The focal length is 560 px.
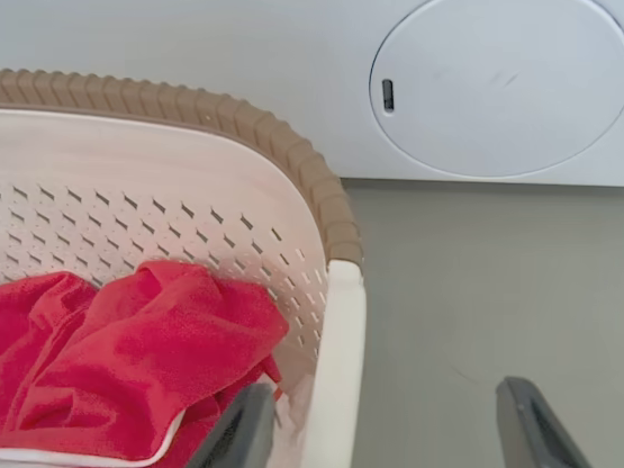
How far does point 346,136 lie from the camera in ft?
0.885

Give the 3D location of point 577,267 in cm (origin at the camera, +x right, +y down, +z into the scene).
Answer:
(13.5, 1.6, 26.7)

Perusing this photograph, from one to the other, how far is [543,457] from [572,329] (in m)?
0.199

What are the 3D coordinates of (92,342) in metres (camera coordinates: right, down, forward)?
(-0.074, 0.038, 0.194)

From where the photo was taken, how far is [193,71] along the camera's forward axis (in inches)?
9.95

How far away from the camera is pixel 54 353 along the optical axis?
23.9 centimetres

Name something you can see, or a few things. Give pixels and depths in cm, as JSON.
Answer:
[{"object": "round cover", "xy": [500, 78], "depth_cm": 22.2}]

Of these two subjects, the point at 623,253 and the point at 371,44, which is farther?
the point at 623,253

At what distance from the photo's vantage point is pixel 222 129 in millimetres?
177

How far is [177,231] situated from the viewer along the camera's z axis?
0.226 metres

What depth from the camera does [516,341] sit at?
254mm

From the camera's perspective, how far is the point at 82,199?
0.228 m

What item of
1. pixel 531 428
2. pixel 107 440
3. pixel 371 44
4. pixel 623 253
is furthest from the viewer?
pixel 623 253

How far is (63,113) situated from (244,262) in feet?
0.258

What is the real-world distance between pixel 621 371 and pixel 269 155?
191 millimetres

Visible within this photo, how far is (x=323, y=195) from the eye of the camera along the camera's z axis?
155mm

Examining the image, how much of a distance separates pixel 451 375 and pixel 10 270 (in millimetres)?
217

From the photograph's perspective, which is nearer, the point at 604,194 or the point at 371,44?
the point at 371,44
